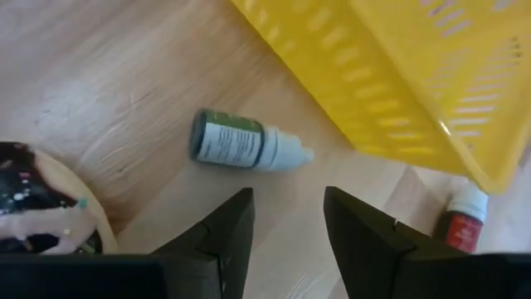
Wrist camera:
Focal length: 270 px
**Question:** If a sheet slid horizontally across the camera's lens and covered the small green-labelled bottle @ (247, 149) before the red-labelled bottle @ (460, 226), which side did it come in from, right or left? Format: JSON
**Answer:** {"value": "left"}

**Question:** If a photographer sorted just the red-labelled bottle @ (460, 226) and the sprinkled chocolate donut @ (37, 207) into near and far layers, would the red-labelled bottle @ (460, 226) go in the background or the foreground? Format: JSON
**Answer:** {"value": "the background"}

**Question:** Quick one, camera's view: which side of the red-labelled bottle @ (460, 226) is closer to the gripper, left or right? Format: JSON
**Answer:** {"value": "left"}

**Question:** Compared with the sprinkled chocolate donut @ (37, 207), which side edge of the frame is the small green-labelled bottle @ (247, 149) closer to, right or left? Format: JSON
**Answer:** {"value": "right"}

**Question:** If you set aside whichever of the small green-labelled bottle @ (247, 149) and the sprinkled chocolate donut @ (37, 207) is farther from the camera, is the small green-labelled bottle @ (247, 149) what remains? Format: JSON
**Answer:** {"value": "no"}

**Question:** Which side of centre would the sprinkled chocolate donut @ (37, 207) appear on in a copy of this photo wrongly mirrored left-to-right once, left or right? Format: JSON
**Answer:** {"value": "right"}

